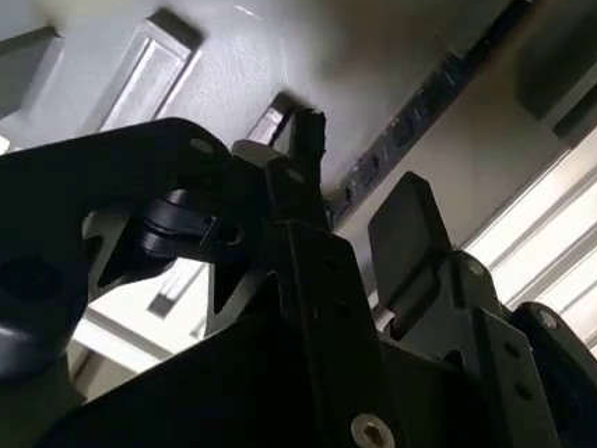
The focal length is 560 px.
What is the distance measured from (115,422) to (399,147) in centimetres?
13.1

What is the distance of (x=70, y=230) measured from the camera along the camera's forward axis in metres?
0.078

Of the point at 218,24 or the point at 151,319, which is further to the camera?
the point at 151,319

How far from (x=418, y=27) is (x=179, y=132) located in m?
0.100

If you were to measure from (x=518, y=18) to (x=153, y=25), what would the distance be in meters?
0.110

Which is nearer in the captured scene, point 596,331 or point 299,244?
point 299,244

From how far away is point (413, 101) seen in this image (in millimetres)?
182

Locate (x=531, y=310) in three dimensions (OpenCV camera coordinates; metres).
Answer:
(0.047, 0.017, 0.110)

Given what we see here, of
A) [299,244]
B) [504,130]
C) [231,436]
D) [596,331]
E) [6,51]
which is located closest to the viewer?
[231,436]

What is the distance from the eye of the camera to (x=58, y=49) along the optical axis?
7.34 inches

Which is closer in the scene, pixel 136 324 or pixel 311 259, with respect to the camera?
pixel 311 259

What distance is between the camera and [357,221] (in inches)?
7.65

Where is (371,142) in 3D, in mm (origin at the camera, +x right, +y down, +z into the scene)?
(26, -29, 193)

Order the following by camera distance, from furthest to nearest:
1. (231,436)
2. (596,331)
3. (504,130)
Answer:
(596,331) → (504,130) → (231,436)

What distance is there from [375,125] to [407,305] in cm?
8.6

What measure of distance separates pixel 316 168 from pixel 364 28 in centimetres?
7.1

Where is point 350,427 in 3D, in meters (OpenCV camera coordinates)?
(0.006, 0.023, 0.064)

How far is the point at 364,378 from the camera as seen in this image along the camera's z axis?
0.071 metres

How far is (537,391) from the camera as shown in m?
0.084

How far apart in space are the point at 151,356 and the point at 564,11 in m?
0.221

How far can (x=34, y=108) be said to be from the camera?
19.8cm

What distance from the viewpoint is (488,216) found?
0.697 ft

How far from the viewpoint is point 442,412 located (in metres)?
0.082
